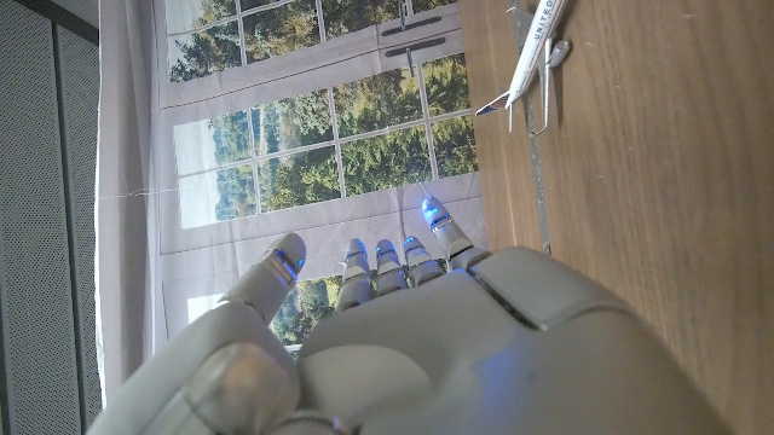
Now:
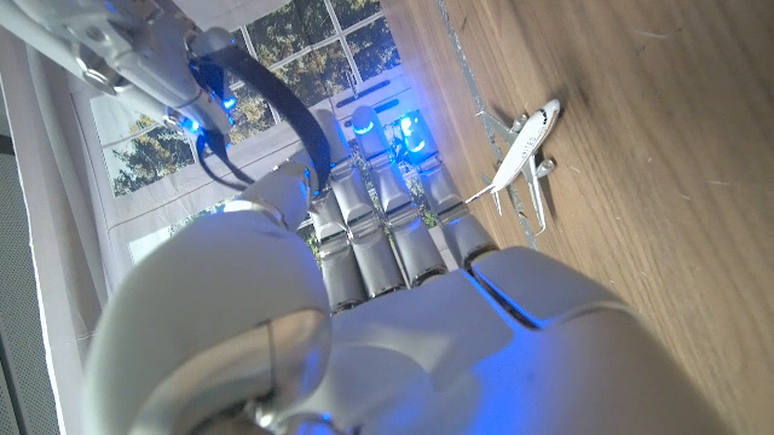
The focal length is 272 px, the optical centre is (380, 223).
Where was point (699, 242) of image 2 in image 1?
[691, 73]
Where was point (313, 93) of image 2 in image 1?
[362, 18]
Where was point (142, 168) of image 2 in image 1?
[196, 61]
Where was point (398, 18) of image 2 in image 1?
out of view
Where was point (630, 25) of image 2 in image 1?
out of view
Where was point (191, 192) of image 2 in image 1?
[233, 92]
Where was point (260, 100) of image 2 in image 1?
[311, 17]
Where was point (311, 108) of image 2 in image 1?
[357, 32]
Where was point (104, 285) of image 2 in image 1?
[148, 158]
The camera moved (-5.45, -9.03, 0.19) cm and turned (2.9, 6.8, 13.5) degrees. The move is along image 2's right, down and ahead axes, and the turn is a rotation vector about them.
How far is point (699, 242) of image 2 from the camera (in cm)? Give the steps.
Same point in image 1: (691, 73)
Lens distortion: small, but non-square pixels can throw off triangulation
Depth ~ 13.4 cm
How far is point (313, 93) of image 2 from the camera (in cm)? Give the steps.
Same point in image 1: (362, 18)
Lens distortion: small, but non-square pixels can throw off triangulation
Depth ~ 58.5 cm
